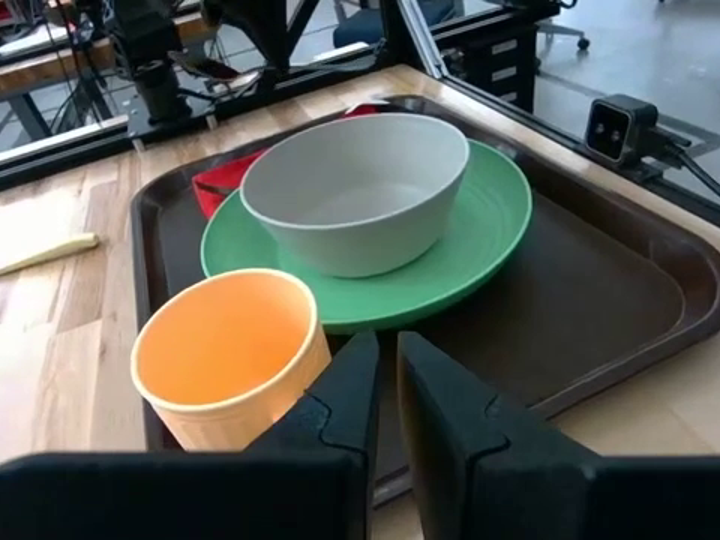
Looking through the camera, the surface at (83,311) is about 412 mm away.
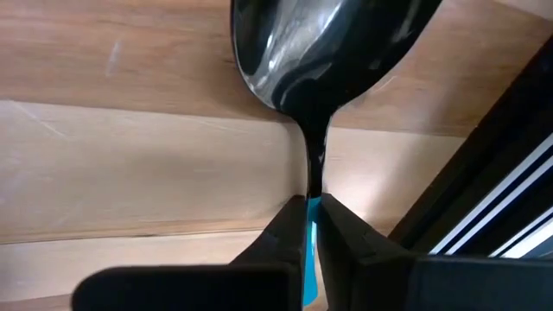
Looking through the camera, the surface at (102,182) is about 72 mm away.
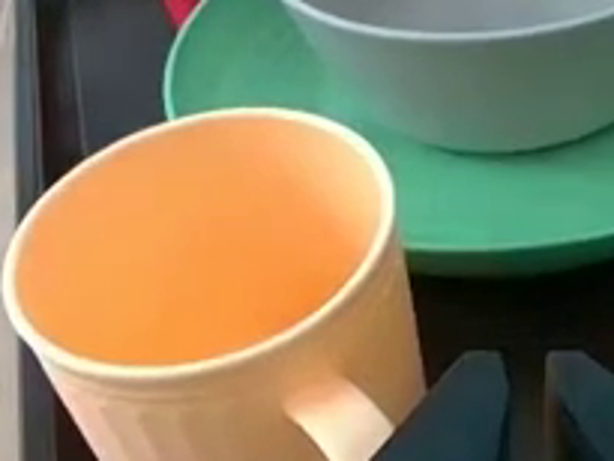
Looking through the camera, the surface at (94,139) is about 421 mm away.
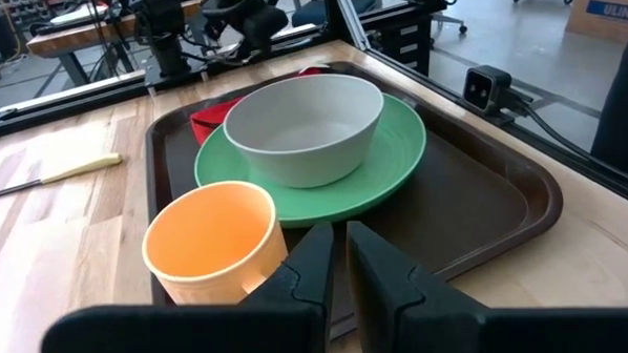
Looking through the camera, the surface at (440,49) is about 2793 mm away.
